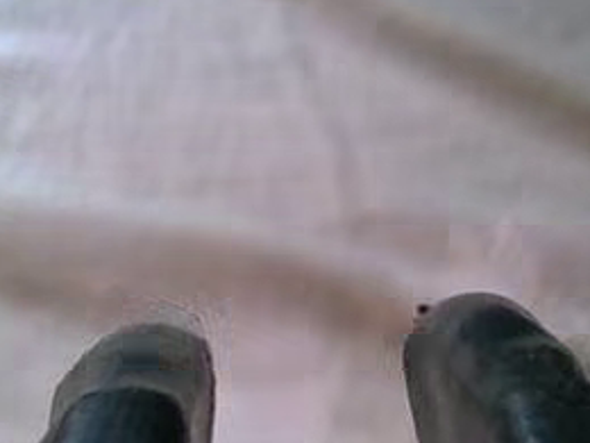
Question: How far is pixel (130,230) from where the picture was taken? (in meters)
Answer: 0.314 meters

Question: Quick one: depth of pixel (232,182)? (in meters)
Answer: 0.335 meters

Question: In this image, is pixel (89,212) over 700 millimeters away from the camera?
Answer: nope

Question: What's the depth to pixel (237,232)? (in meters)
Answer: 0.316 meters

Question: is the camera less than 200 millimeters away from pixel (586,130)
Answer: nope

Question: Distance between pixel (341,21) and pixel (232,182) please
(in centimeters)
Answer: 11.1 centimeters

